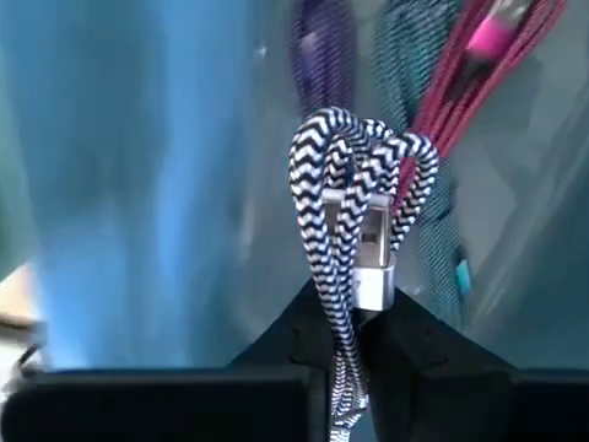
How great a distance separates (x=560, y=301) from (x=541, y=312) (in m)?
0.011

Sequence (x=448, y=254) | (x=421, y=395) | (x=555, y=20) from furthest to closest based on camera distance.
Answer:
(x=448, y=254)
(x=555, y=20)
(x=421, y=395)

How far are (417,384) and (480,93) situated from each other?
0.143 m

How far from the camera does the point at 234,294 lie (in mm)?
249

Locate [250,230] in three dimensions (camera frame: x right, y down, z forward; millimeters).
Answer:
(-25, 5, 237)

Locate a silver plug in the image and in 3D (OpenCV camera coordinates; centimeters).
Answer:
[376, 260], at (1.7, 0.8, 8.1)

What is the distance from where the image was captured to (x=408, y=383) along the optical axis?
6.4 cm

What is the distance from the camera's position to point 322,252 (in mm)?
73

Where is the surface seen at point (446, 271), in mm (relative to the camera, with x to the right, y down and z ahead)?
(77, 26, 201)

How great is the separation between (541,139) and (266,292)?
0.562 feet

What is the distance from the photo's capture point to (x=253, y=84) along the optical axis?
7.88 inches

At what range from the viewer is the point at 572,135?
6.77 inches

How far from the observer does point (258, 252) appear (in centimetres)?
24.2

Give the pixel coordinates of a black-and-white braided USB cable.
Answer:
[351, 160]

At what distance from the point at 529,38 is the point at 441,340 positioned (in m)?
0.144

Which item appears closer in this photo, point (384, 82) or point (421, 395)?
point (421, 395)

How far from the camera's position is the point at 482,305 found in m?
0.211

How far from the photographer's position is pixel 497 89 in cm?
17.0

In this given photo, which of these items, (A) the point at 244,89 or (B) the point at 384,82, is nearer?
(B) the point at 384,82
